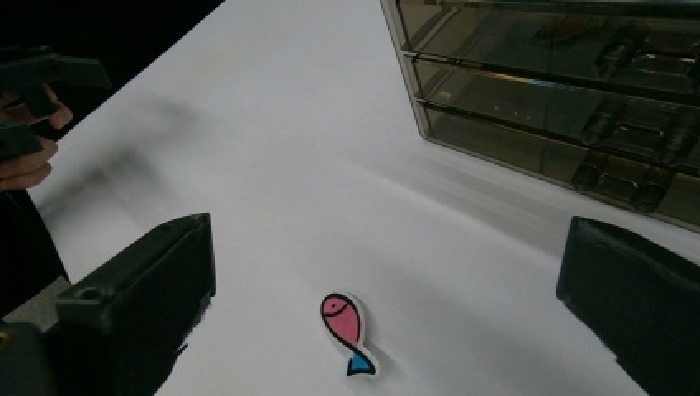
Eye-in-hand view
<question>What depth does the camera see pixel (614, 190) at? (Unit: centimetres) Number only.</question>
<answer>17.1</answer>
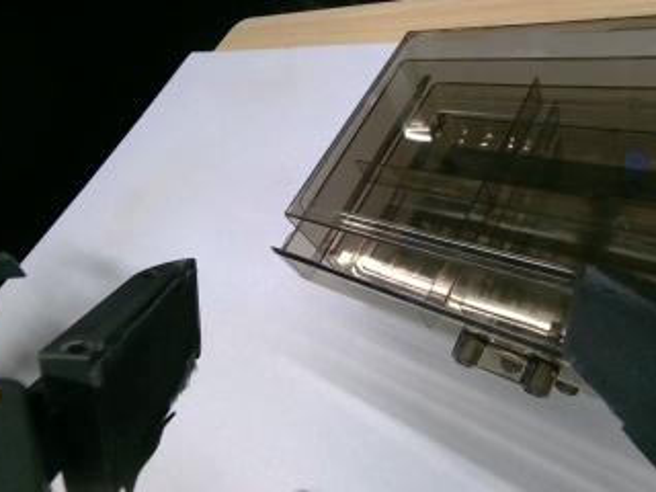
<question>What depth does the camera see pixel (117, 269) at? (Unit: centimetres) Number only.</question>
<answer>45.6</answer>
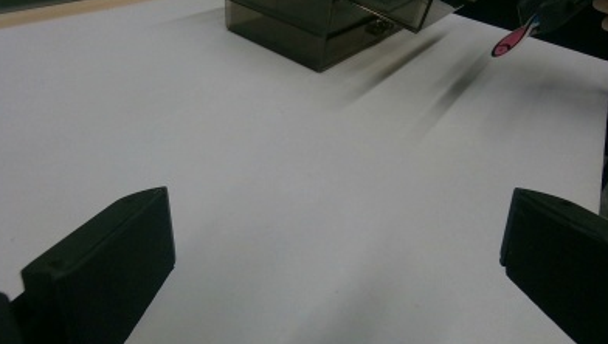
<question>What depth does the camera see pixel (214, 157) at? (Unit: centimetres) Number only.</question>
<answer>23.0</answer>
